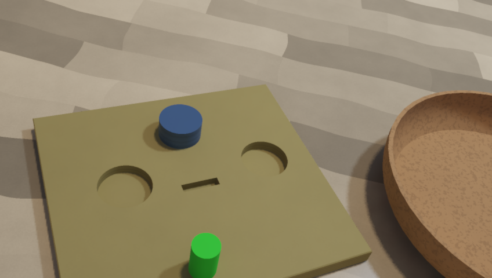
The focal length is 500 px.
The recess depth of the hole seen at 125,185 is 0.005 m.
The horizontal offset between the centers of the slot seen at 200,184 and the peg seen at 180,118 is 0.037 m.
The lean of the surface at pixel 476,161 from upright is 90 degrees.
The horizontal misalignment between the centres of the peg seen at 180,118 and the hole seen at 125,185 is 0.046 m.
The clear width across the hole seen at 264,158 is 0.026 m.
